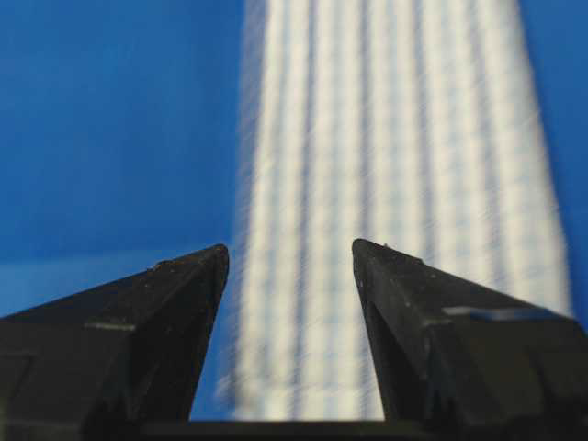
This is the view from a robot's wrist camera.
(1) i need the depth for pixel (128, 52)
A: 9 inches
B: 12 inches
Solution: B
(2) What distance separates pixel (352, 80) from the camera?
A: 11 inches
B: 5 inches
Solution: A
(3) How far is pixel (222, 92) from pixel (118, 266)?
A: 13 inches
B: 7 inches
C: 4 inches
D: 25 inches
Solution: C
